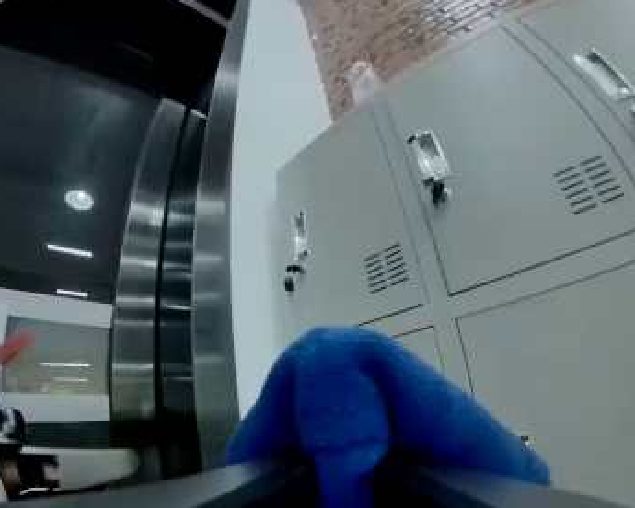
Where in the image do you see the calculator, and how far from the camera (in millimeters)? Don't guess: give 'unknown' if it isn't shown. unknown
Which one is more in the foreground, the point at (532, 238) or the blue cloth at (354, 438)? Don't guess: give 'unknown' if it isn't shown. the blue cloth at (354, 438)
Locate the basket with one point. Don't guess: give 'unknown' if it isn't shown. unknown
